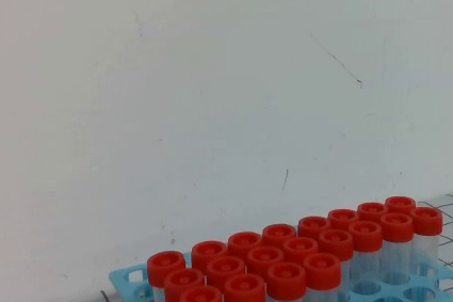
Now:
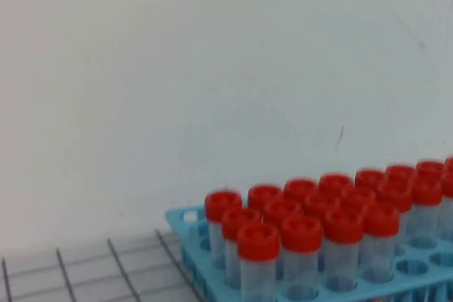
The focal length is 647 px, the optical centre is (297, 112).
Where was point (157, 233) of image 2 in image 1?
[103, 294]
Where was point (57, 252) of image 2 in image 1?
out of view
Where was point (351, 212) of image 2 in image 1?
[293, 267]
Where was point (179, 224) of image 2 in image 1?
[124, 285]
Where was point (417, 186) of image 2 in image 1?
[358, 231]
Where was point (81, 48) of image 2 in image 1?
[15, 114]
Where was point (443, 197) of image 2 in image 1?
[384, 242]
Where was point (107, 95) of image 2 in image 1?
[44, 159]
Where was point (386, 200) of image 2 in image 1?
[328, 249]
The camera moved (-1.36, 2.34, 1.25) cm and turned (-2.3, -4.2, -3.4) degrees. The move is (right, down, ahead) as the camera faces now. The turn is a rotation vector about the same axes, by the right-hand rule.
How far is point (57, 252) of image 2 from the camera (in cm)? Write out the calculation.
Match in image 1: out of view, so can't triangulate
Depth ≈ 66.1 cm
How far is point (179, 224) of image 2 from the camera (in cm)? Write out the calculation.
Match in image 1: (124, 285)
Lens distortion: small
Without the rotation = (124, 285) rotated by (2.3, 4.2, 3.4) degrees = (166, 246)
Shift in y = 246 - 224 = 22 px
Pixels from centre = 246 - 112 = 134 px
Depth = (focal length · move down - pixels from centre · move ahead) / shift = (647 · 2.34 - 134 · 1.25) / 22 = (1513.98 - 167.5) / 22 = 1346.48 / 22 = 61.2 cm
